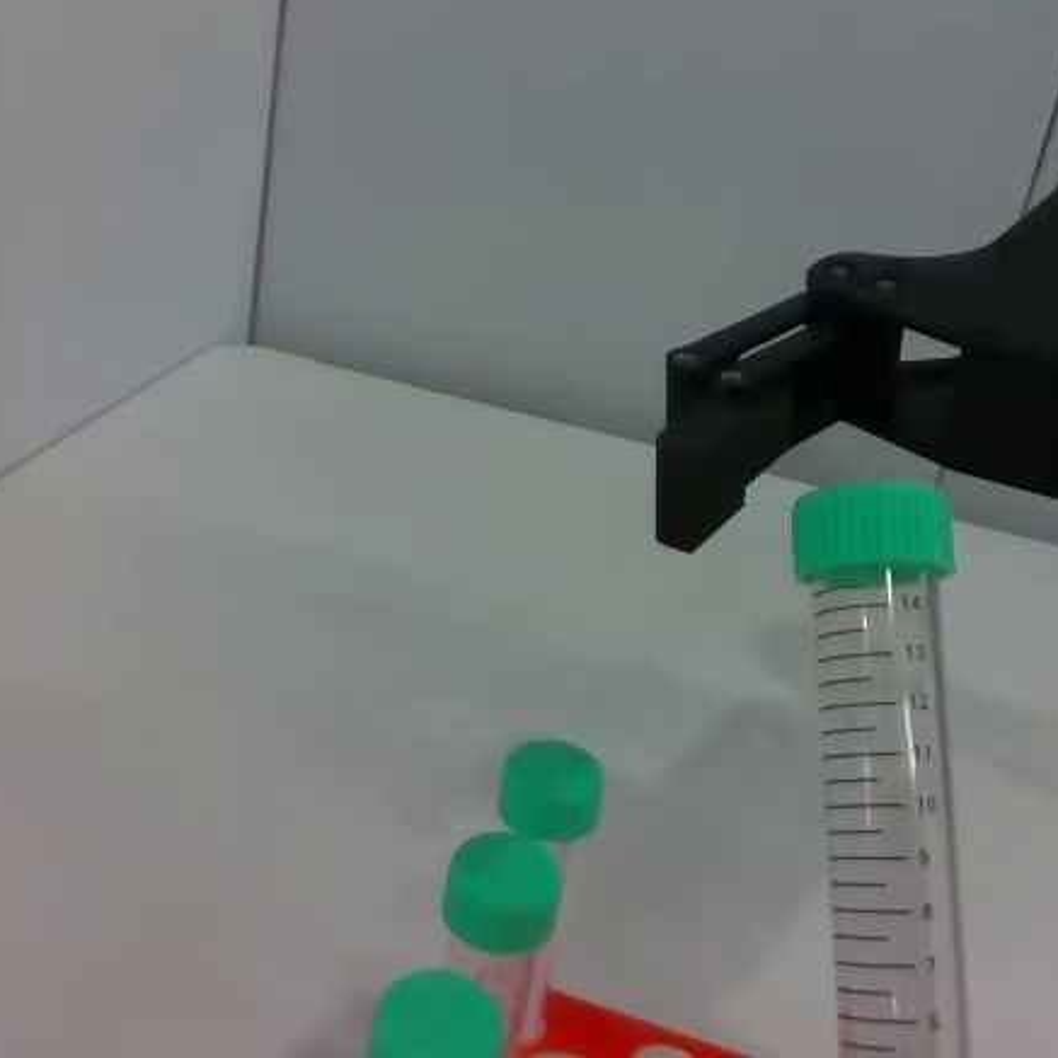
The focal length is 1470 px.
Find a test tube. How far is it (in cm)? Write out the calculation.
Location: (504, 875)
Edges: (452, 934), (542, 949)
Apparent size = sqrt((542 - 452)^2 + (949 - 934)^2) = 91 px
True size ≈ 1.6 cm
Depth = focal length * true size / apparent size = 1470 * 1.6 / 91 = 25.8 cm
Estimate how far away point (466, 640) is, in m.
0.566
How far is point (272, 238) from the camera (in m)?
0.800
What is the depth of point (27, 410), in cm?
60.9
